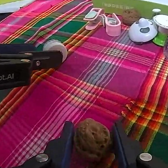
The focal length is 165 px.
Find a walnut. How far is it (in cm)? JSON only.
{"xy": [92, 140], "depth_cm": 9.7}
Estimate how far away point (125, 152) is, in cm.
7.9
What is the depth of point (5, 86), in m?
0.104
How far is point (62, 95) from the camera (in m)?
0.162
